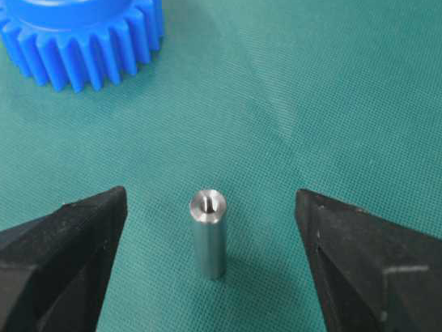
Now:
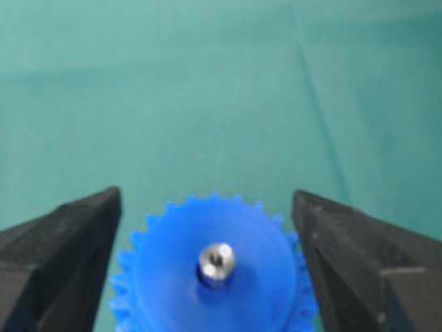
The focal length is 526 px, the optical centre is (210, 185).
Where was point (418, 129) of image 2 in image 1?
out of view
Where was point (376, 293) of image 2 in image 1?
on the gripper
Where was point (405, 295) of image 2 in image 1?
on the gripper
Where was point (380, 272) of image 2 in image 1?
on the gripper
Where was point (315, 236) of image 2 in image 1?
on the gripper
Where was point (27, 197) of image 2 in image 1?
out of view
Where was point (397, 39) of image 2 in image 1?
out of view
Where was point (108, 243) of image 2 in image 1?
on the gripper
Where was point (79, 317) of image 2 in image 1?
on the gripper
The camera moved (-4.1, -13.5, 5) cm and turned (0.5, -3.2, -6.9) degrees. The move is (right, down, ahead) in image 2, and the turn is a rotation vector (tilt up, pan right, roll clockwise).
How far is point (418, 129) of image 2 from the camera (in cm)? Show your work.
Same point in image 1: out of view, so can't triangulate
Estimated depth ≈ 26.9 cm
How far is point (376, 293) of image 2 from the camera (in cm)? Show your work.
Same point in image 1: it moves with the camera, so can't triangulate
Estimated depth ≈ 10.0 cm
